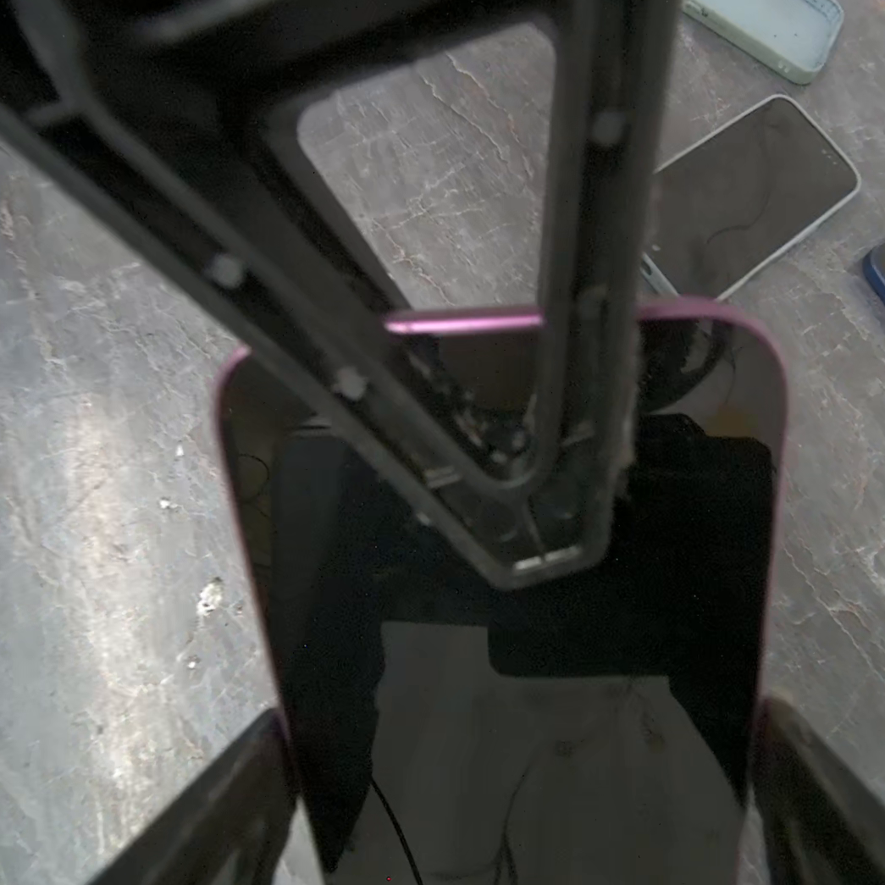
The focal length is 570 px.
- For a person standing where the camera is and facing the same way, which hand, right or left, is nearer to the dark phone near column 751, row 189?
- Right
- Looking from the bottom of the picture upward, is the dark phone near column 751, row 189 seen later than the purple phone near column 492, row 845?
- Yes
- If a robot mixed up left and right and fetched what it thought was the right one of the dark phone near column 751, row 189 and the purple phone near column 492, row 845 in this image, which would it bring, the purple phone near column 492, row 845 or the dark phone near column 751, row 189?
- The purple phone
